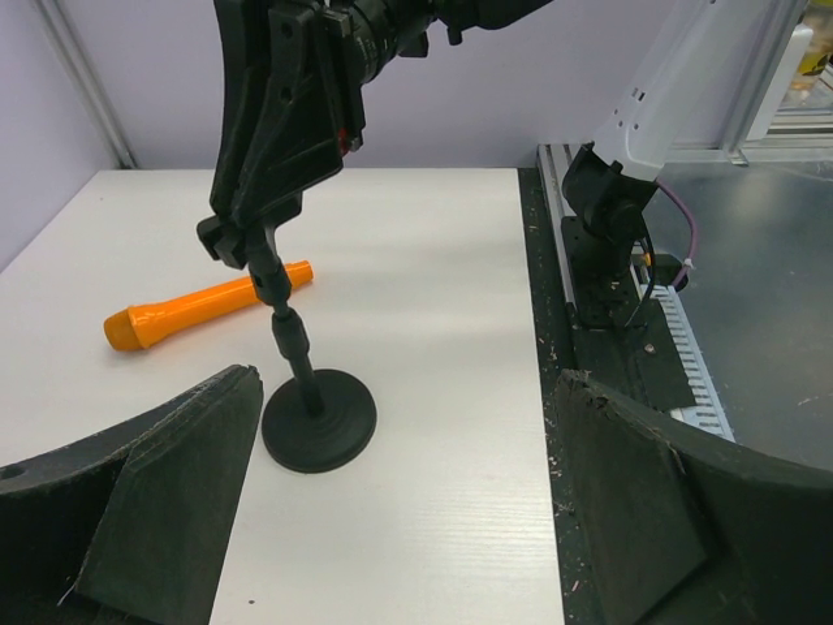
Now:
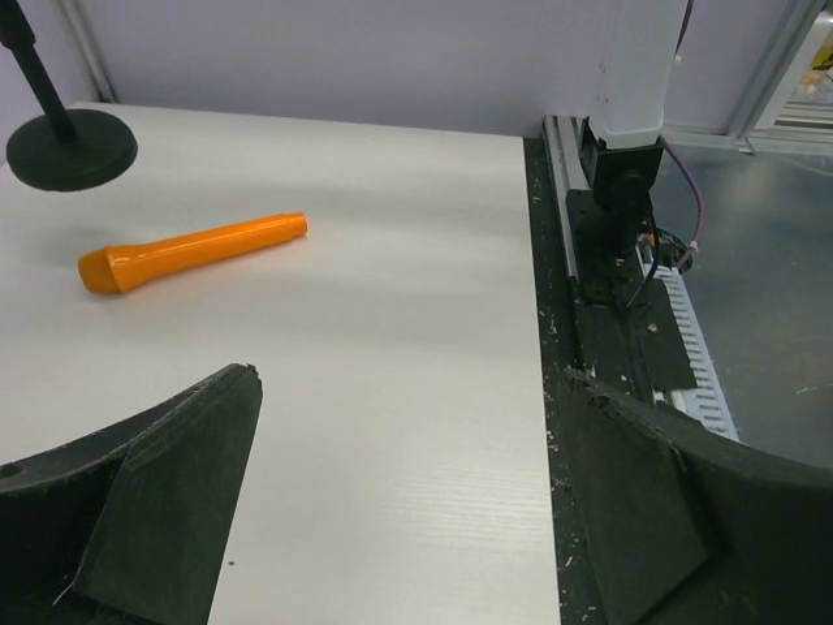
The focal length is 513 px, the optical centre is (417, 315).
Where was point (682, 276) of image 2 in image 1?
[678, 294]
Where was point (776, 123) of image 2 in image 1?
[768, 132]
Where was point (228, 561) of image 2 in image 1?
[248, 597]
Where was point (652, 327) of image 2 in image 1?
[649, 348]
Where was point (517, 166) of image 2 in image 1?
[513, 196]
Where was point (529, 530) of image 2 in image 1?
[533, 557]
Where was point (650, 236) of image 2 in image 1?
[645, 256]
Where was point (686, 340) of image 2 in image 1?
[684, 358]
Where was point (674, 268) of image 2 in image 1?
[671, 287]
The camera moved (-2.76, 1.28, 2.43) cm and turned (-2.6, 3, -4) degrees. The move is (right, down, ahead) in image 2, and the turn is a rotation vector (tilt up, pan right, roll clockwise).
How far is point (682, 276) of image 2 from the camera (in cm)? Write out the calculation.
Match in image 1: (678, 294)
Lens distortion: small
Corrected for the turn = (678, 294) rotated by (2.6, -3, 4) degrees = (647, 288)
Disparity in x = 647 − 682 = -35 px
Pixels from centre = 647 − 417 = 230 px
Depth = (focal length × move right − pixels from centre × move ahead) / disparity = (513 × (-2.76) − 230 × 2.43) / (-35) = (-1415.88 − 558.9) / (-35) = -1974.78 / (-35) = 56.4 cm
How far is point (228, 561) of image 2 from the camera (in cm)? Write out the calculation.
Match in image 1: (248, 597)
Lens distortion: small
Corrected for the turn = (248, 597) rotated by (2.6, -3, 4) degrees = (203, 559)
Disparity in x = 203 − 228 = -25 px
Pixels from centre = 203 − 417 = -214 px
Depth = (focal length × move right − pixels from centre × move ahead) / disparity = (513 × (-2.76) − (-214) × 2.43) / (-25) = (-1415.88 − (-520.02)) / (-25) = -895.86 / (-25) = 35.8 cm
